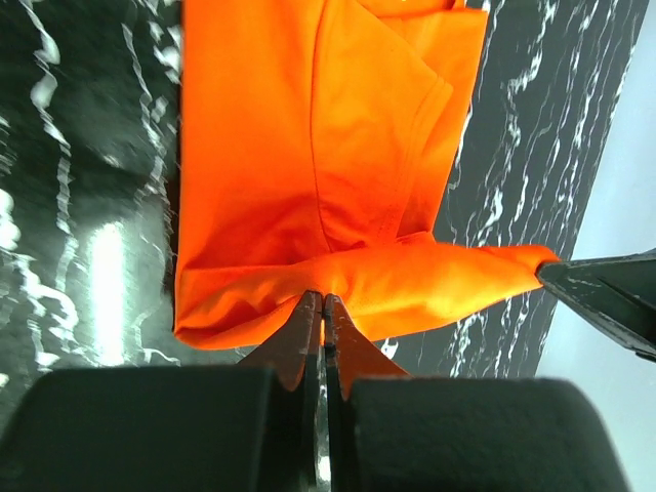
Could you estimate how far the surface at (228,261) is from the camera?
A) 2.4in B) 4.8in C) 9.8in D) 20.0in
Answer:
C
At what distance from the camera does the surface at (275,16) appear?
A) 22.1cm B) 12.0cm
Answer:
A
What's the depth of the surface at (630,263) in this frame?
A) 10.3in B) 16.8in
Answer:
A
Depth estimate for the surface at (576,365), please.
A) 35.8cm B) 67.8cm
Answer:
B
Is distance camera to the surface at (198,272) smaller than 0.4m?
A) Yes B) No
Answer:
A
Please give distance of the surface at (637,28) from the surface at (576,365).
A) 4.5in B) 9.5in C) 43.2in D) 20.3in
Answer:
D
